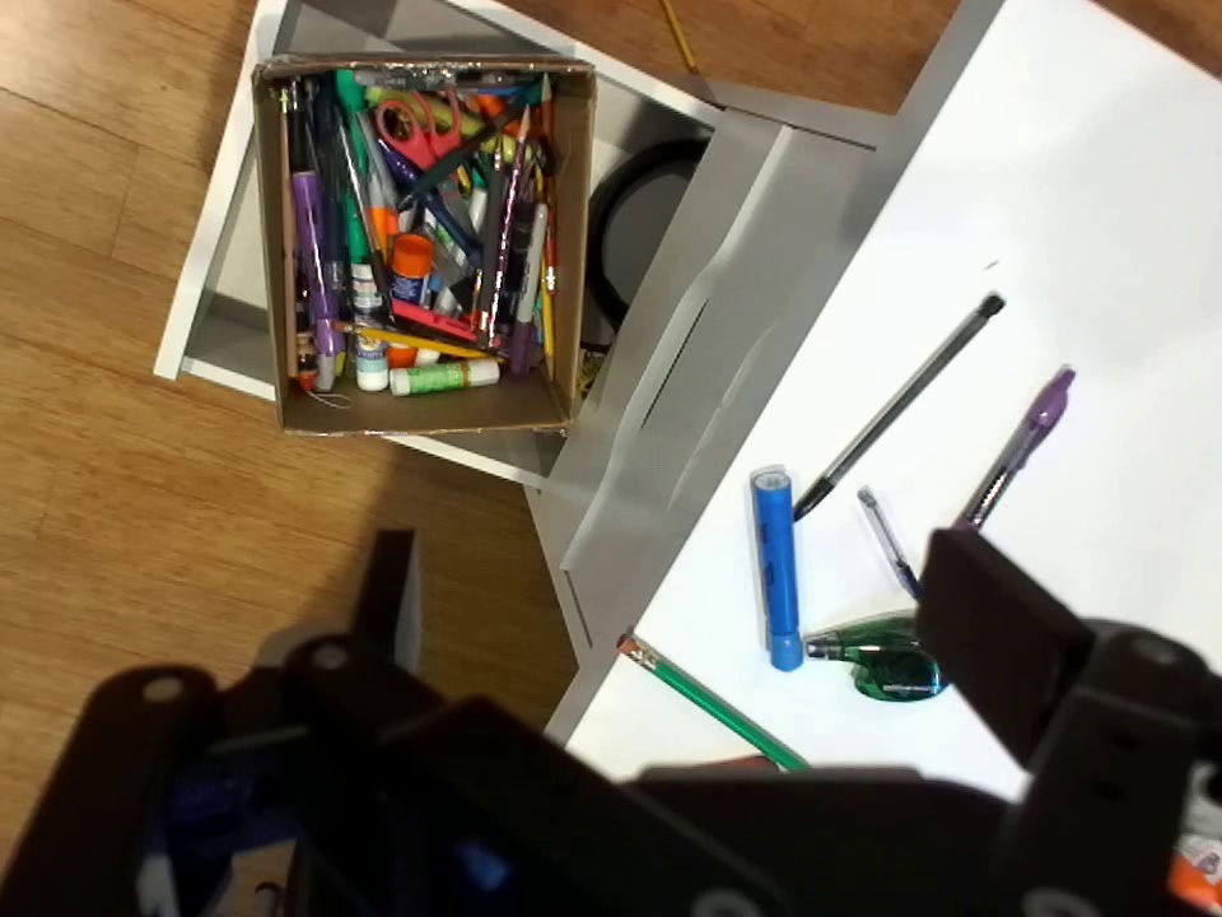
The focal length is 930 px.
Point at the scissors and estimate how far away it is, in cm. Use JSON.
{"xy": [413, 129], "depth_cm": 59.6}
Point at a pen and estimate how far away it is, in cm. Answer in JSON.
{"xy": [989, 307], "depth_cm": 43.8}
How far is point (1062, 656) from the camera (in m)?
0.123
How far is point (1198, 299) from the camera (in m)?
0.449
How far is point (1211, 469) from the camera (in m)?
0.492
